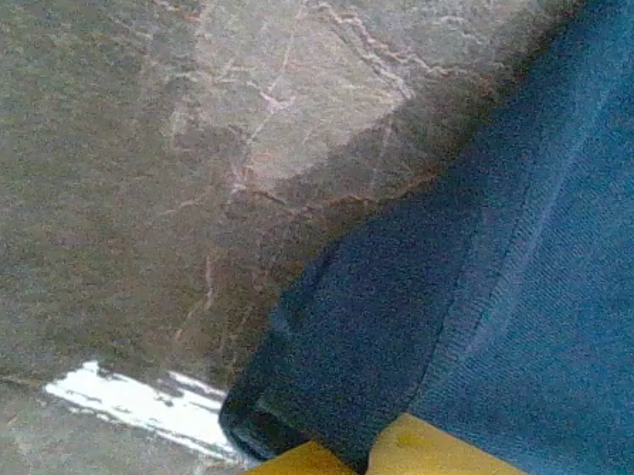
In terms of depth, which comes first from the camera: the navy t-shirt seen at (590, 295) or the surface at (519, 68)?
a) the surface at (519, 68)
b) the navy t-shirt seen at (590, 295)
a
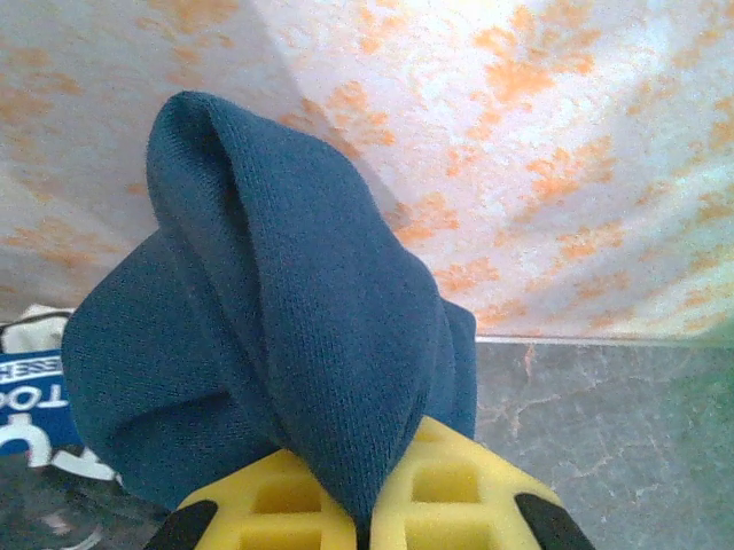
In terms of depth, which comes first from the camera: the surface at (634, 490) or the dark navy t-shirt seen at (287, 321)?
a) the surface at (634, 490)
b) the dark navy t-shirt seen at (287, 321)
b
